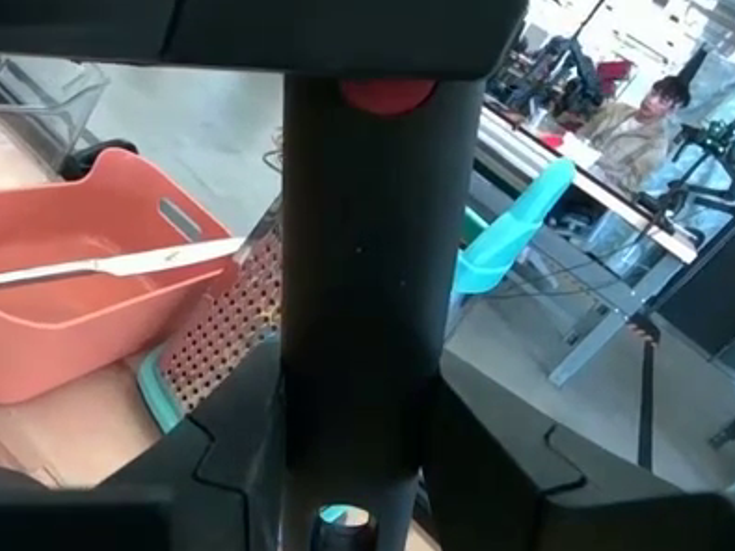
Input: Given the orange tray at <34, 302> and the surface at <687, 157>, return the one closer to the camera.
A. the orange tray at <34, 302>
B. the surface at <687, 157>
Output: A. the orange tray at <34, 302>
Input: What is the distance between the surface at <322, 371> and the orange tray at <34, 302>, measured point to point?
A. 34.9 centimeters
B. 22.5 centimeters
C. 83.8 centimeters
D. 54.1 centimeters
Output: A. 34.9 centimeters
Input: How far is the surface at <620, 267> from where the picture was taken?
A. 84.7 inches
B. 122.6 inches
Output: B. 122.6 inches
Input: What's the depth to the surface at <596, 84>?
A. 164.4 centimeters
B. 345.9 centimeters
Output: B. 345.9 centimeters
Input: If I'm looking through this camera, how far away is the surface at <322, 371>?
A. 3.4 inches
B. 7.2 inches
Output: A. 3.4 inches
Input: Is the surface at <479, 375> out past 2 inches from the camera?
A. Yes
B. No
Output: A. Yes
